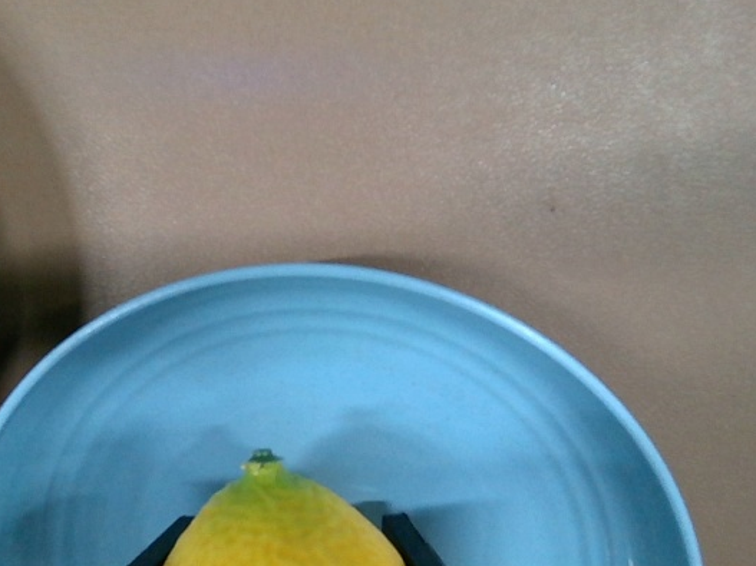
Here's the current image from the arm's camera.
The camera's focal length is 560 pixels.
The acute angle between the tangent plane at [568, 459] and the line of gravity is 60°.
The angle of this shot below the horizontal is 82°.
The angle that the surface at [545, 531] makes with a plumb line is 79°.
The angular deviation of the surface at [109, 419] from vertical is 70°.
